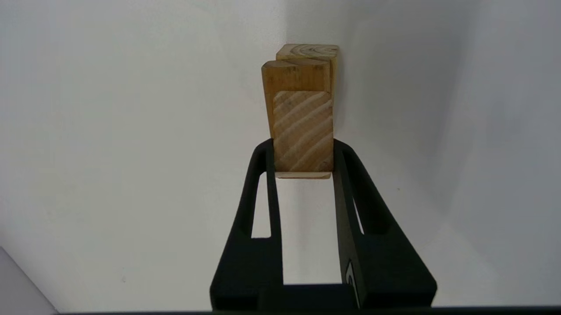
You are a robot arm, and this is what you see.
Along the viewing direction, how far away is the triangular block at pixel 303,131?

4.6in

Check if the point at 59,68 is closer to camera than the point at 288,135.

no

Between the point at 177,246 and the triangular block at pixel 303,131, what's the distance?

8.6in

Does the point at 148,192 sit beyond the 20in mark from the camera?

no

does the point at 93,226 sit further than 6.7in away from the lens

yes

For this image, determine the depth of the point at 160,189.

9.3in

is the point at 80,14 closer than 4.3in to the camera

no

